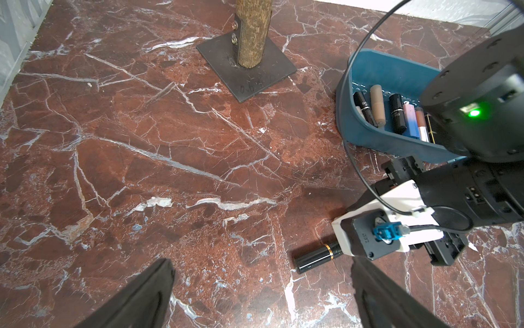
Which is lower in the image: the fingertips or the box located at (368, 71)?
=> the fingertips
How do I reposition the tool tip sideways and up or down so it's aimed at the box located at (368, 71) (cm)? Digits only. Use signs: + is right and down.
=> (21.0, -7.6)
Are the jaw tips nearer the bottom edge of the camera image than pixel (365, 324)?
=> no
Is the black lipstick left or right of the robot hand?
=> right
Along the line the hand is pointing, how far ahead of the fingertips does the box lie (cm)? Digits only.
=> 33.0
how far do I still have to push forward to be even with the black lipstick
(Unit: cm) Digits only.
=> 9.7
